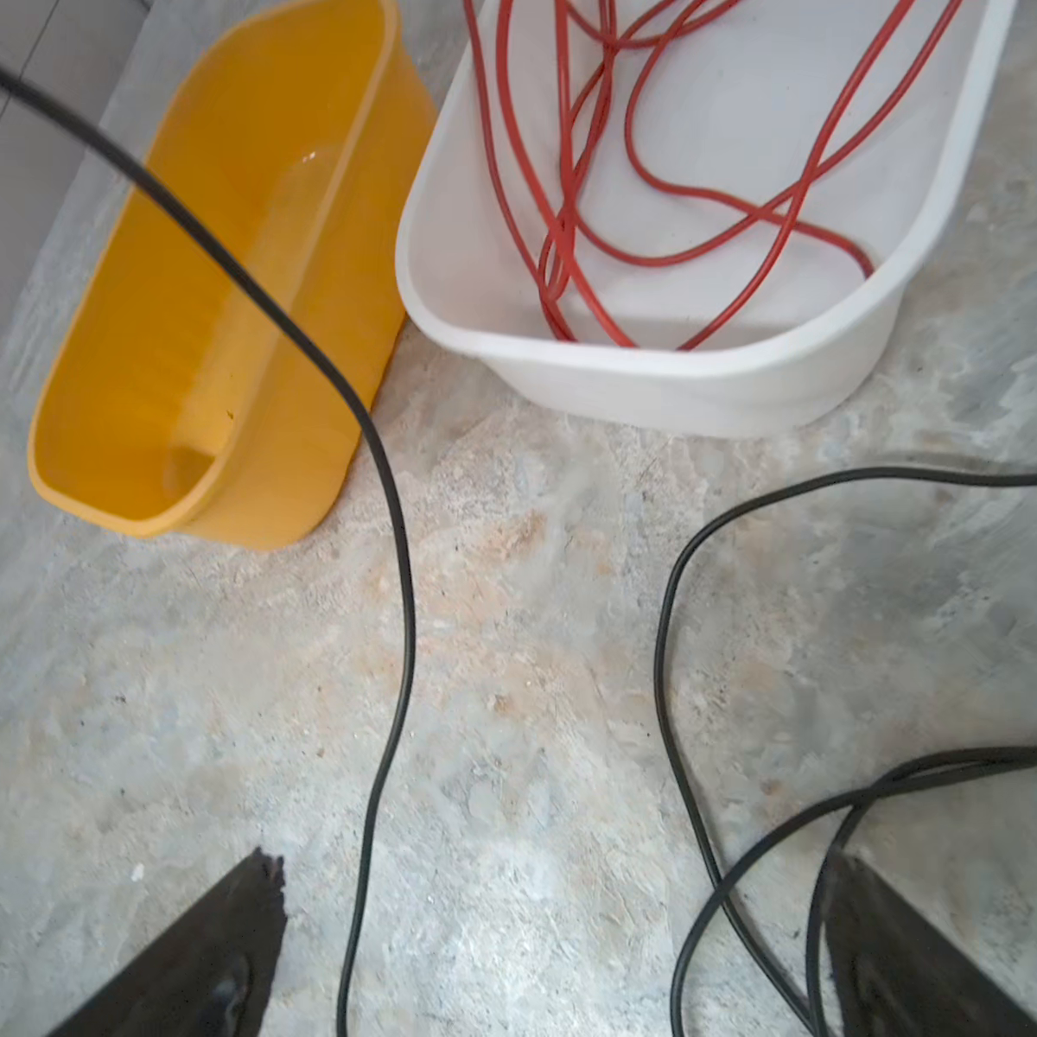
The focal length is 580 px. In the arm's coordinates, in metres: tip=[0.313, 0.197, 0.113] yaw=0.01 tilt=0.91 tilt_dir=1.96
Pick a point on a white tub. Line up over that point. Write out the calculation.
White tub: at (742, 88)
Spot straight below the gripper: (677, 840)
Gap right in the image: about 0.051 m
Gap up in the image: about 0.256 m
Image right, in the arm's axes = (cos(yaw), sin(yaw)) = (cos(0.01), sin(0.01)) = (1.000, 0.010)
Image up, in the arm's axes = (-sin(yaw), cos(yaw)) = (-0.010, 1.000)
Move = gap right * image right + gap up * image up = 0.051 * (1.000, 0.010) + 0.256 * (-0.010, 1.000) = (0.048, 0.257) m
New position = tip + move = (0.313, 0.197) + (0.048, 0.257) = (0.361, 0.454) m
Length of the move = sqrt(0.048^2 + 0.257^2) = 0.261 m
Lined up before moving (within 0.02 m)? 0.261 >= 0.02, so no
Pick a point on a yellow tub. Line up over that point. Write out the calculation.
Yellow tub: at (194, 434)
Spot straight below the gripper: (677, 840)
Gap right in the image: about -0.257 m
Gap up in the image: about 0.192 m
Image right, in the arm's axes = (cos(yaw), sin(yaw)) = (cos(0.01), sin(0.01)) = (1.000, 0.010)
Image up, in the arm's axes = (-sin(yaw), cos(yaw)) = (-0.010, 1.000)
Move = gap right * image right + gap up * image up = -0.257 * (1.000, 0.010) + 0.192 * (-0.010, 1.000) = (-0.259, 0.189) m
New position = tip + move = (0.313, 0.197) + (-0.259, 0.189) = (0.054, 0.386) m
Length of the move = sqrt((-0.259)^2 + 0.189^2) = 0.321 m
Lined up before moving (within 0.02 m)? 0.321 >= 0.02, so no
